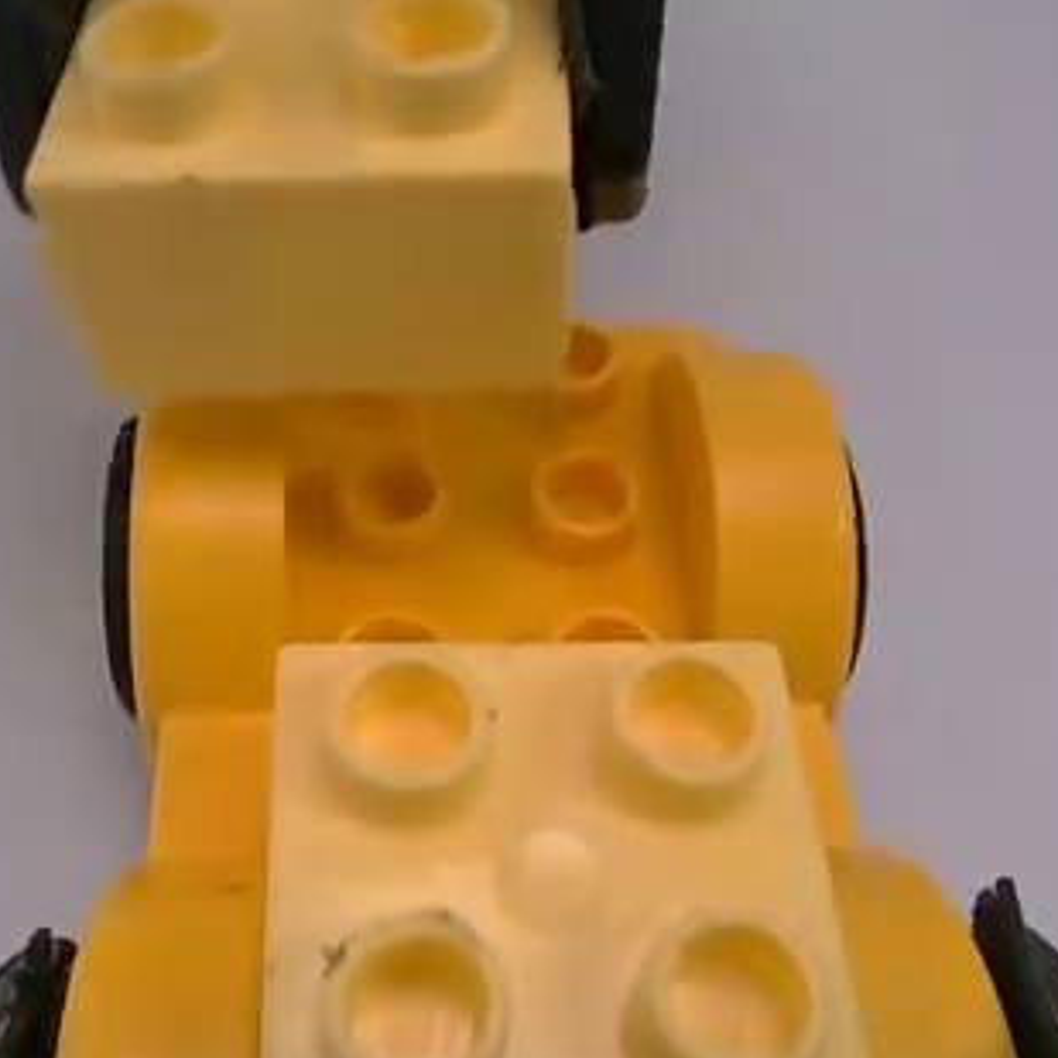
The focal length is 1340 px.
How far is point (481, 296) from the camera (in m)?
0.086
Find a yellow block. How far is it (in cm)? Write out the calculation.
Location: (316, 296)
Edge pixels: (43, 134), (570, 114)
Span in pixels = sqrt((570 - 43)^2 + (134 - 114)^2) = 527 px
True span: about 3.2 cm
Depth = focal length * true span / span in pixels = 1340 * 3.2 / 527 = 8.1 cm
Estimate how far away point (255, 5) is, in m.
0.089
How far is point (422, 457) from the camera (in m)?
0.107
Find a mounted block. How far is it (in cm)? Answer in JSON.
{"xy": [552, 881], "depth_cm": 7.1}
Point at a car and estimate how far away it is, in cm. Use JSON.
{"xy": [207, 570], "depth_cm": 9.5}
